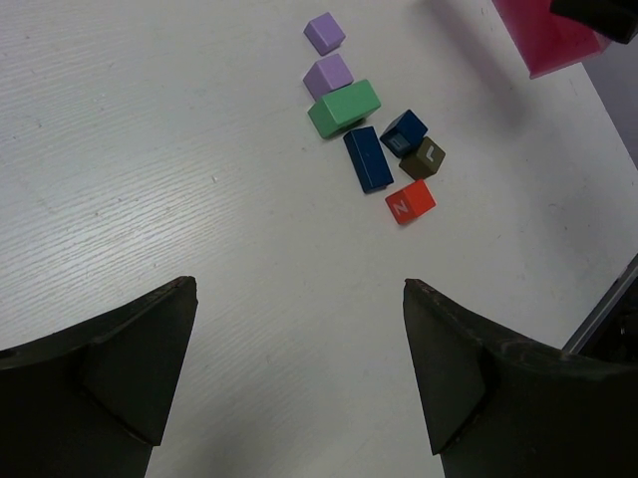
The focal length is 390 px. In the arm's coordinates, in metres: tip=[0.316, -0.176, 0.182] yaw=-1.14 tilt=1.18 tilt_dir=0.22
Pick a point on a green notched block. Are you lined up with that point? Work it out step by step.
Green notched block: at (340, 109)
Spot straight below the gripper: (208, 313)
Gap right in the image ~ 0.098 m
Gap up in the image ~ 0.182 m
Image right, in the arm's axes = (cos(yaw), sin(yaw)) = (cos(-1.14), sin(-1.14)) = (0.418, -0.909)
Image up, in the arm's axes = (-sin(yaw), cos(yaw)) = (0.909, 0.418)
Move = gap right * image right + gap up * image up = 0.098 * (0.418, -0.909) + 0.182 * (0.909, 0.418) = (0.206, -0.013) m
Goal = tip + move = (0.316, -0.176) + (0.206, -0.013) = (0.522, -0.189) m
Length of the move = sqrt(0.206**2 + (-0.013)**2) = 0.206 m
Lined up (within 0.02 m)? 0.206 >= 0.02, so no
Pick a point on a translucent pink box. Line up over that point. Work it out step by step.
Translucent pink box: at (552, 42)
Spot straight below the gripper: (208, 313)
Gap right in the image ~ 0.307 m
Gap up in the image ~ 0.276 m
Image right, in the arm's axes = (cos(yaw), sin(yaw)) = (cos(-1.14), sin(-1.14)) = (0.418, -0.909)
Image up, in the arm's axes = (-sin(yaw), cos(yaw)) = (0.909, 0.418)
Move = gap right * image right + gap up * image up = 0.307 * (0.418, -0.909) + 0.276 * (0.909, 0.418) = (0.379, -0.164) m
Goal = tip + move = (0.316, -0.176) + (0.379, -0.164) = (0.695, -0.340) m
Length of the move = sqrt(0.379**2 + (-0.164)**2) = 0.413 m
Lined up already (within 0.02 m)? 0.413 >= 0.02, so no
